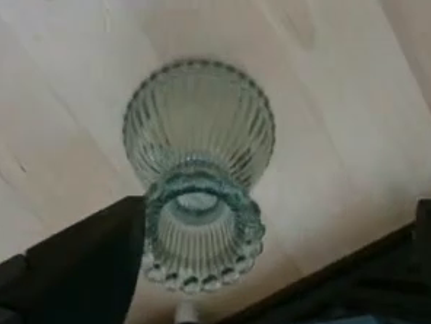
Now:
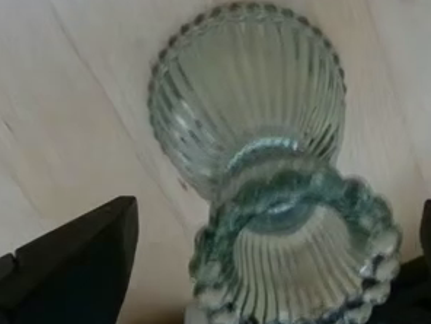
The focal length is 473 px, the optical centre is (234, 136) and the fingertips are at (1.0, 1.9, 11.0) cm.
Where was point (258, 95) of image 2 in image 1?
[197, 126]
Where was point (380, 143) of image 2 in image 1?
[312, 157]
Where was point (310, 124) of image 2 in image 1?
[235, 146]
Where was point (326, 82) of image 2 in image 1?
[253, 113]
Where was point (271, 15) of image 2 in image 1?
[205, 68]
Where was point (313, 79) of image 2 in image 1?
[241, 112]
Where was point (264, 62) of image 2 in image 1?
[200, 102]
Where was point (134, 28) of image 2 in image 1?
[108, 90]
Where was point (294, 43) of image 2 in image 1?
[223, 86]
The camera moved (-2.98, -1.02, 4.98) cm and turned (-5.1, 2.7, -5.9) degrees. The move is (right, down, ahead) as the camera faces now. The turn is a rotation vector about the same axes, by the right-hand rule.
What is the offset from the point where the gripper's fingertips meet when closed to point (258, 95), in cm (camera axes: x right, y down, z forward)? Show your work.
Match in image 1: (197, 126)
Lens distortion: small
Without the rotation = (197, 126) rotated by (5.1, -2.7, 5.9) degrees = (178, 79)
Disparity in x = 178 - 258 = -80 px
Pixels from centre = 178 - 234 = -56 px
Depth = (focal length · move right - pixels from centre · move ahead) / disparity = (473 · (-2.98) - (-56) · 4.98) / (-80) = (-1409.54 - (-278.88)) / (-80) = -1130.66 / (-80) = 14.1 cm
Right of the camera = (x - centre x) · depth / focal length = (258 - 234) · 14.1 / 473 = 0.7 cm
Down from the camera = (y - centre y) · depth / focal length = (95 - 136) · 14.1 / 473 = -1.2 cm
Offset = (right, down, depth) - fingertips = (0.7, -1.2, 14.1) - (1.0, 1.9, 11.0) = (-0.3, -3.1, 3.1) cm
If I closed now, would that point be between the fingertips? no
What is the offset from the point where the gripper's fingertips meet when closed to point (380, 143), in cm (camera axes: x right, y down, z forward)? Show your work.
Match in image 1: (312, 157)
Lens distortion: small
Without the rotation = (312, 157) rotated by (5.1, -2.7, 5.9) degrees = (289, 122)
Disparity in x = 289 - 380 = -91 px
Pixels from centre = 289 - 234 = 55 px
Depth = (focal length · move right - pixels from centre · move ahead) / disparity = (473 · (-2.98) - 55 · 4.98) / (-91) = (-1409.54 - 273.9) / (-91) = -1683.44 / (-91) = 18.5 cm
Right of the camera = (x - centre x) · depth / focal length = (380 - 234) · 18.5 / 473 = 5.7 cm
Down from the camera = (y - centre y) · depth / focal length = (143 - 136) · 18.5 / 473 = 0.3 cm
Offset = (right, down, depth) - fingertips = (5.7, 0.3, 18.5) - (1.0, 1.9, 11.0) = (4.7, -1.6, 7.5) cm
If I closed now, would that point be between the fingertips? no
